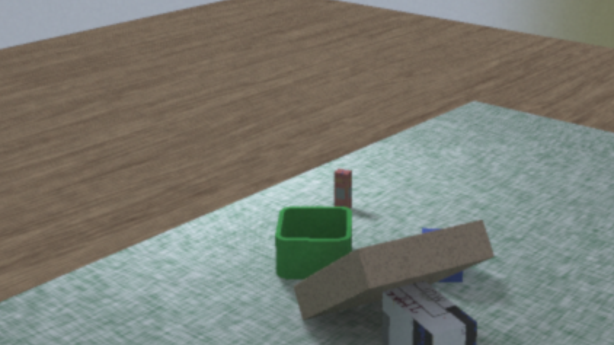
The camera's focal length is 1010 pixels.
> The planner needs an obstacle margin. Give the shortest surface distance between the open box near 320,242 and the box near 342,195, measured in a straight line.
93 mm.
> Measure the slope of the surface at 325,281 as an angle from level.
90 degrees.
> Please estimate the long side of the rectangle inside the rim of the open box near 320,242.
83 mm.
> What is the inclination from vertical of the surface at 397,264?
36 degrees.
